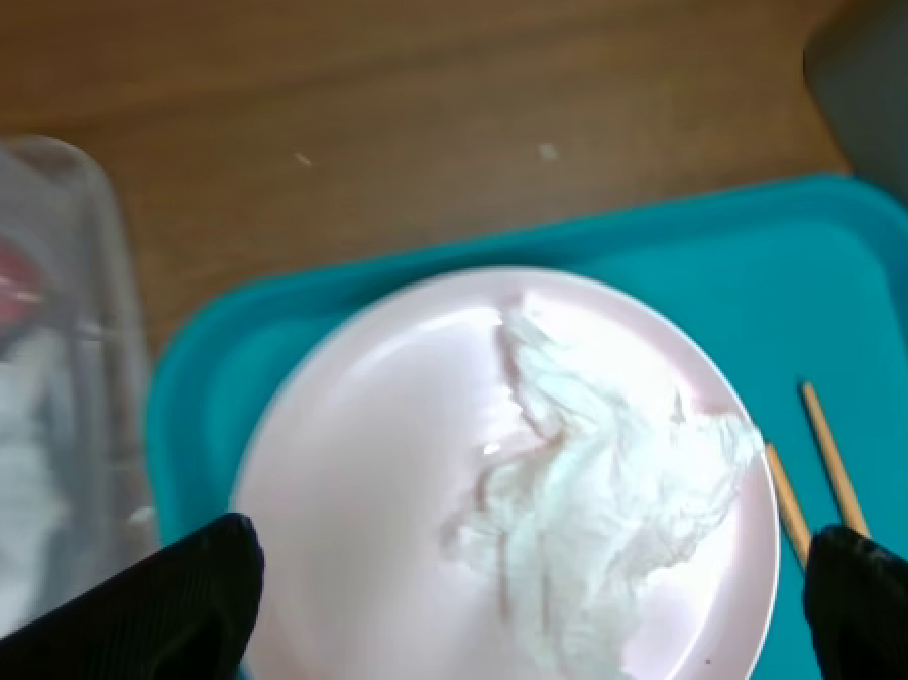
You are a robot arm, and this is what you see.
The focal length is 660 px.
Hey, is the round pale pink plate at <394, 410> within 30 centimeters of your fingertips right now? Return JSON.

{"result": true}

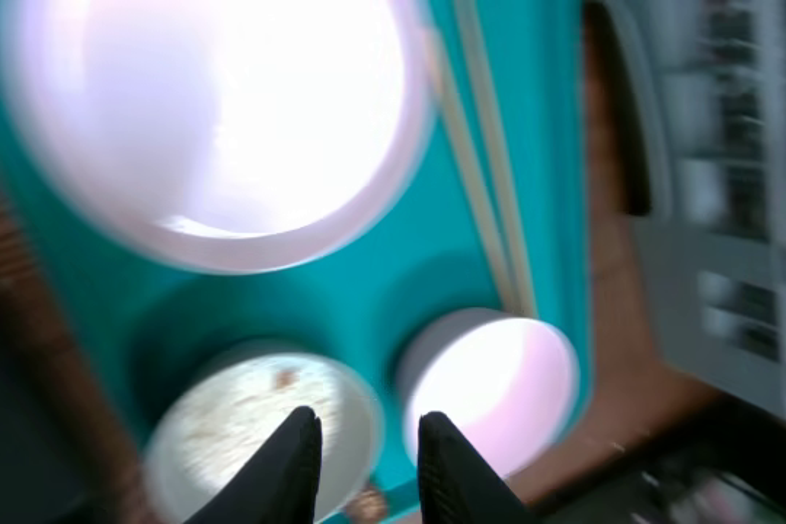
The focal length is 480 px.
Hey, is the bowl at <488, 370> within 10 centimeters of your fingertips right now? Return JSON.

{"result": false}

